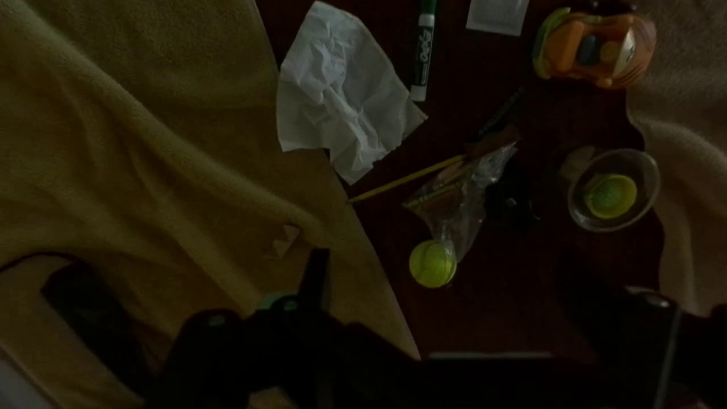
<question>Quick check: width of the yellow-green tennis ball @ (431, 264)?
(A) 6.1cm
(B) 3.3cm</question>
<answer>(A)</answer>
<question>distance from camera to the green-capped white marker @ (423, 57)?
(A) 176.2cm
(B) 47.1cm
(C) 91.0cm</question>
<answer>(B)</answer>
<question>Which is closer to where the photo was taken from, the yellow-green tennis ball @ (431, 264) or the orange toy car @ (597, 49)?
(A) the yellow-green tennis ball
(B) the orange toy car</question>
<answer>(B)</answer>
<question>Depth reading at the thin yellowish stick @ (406, 178)?
(A) 54.4cm
(B) 255.8cm
(C) 117.9cm</question>
<answer>(A)</answer>
